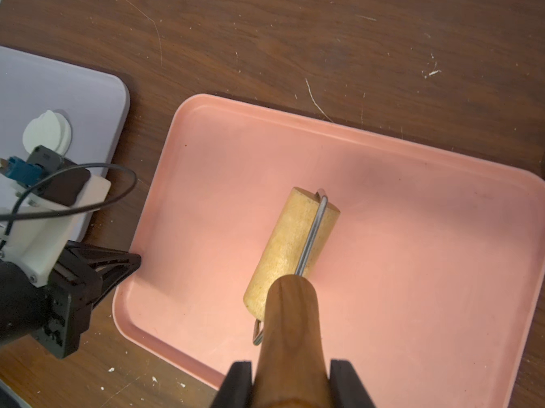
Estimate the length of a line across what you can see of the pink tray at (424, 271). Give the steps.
True size ≈ 40.1 cm
Edges: (138, 223), (528, 333)
Size in the image = sqrt((528 - 138)^2 + (333 - 223)^2) = 405 px
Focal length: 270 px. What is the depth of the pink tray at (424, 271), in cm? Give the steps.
Depth = focal length * true size / size in the image = 270 * 40.1 / 405 = 26.7 cm
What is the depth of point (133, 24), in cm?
37.4
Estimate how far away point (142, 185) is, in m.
0.336
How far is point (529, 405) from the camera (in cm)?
22.5
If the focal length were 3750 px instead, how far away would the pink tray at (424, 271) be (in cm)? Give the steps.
Depth = focal length * true size / size in the image = 3750 * 40.1 / 405 = 371.3 cm
